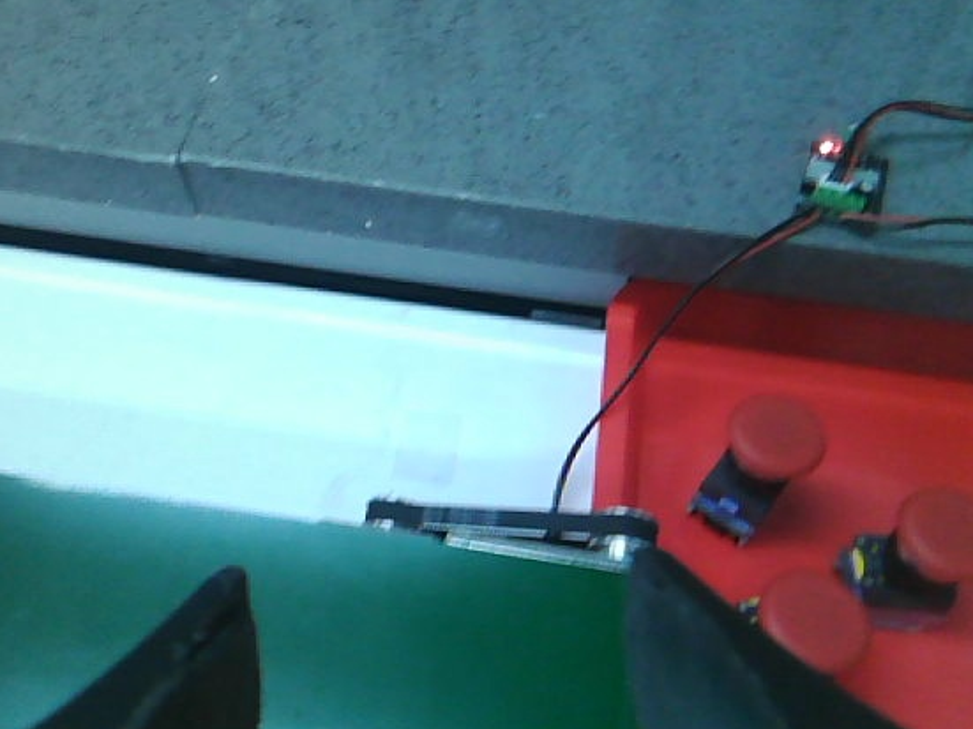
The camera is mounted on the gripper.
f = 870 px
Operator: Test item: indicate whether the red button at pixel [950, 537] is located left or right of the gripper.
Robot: With the gripper as reference, the red button at pixel [950, 537] sits to the right.
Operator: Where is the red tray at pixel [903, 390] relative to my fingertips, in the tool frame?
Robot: The fingertips will meet the red tray at pixel [903, 390] after a gripper-frame move of 232 mm to the right, 85 mm down and 318 mm forward.
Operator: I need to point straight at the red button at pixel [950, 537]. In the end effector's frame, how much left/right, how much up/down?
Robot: Aligning the claw with the red button at pixel [950, 537] in gripper coordinates takes 183 mm to the right and 91 mm down.
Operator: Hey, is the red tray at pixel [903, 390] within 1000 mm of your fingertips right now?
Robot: Yes
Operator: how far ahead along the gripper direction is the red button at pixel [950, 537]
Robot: For the fingertips to be even with the red button at pixel [950, 537], the arm must advance 182 mm.
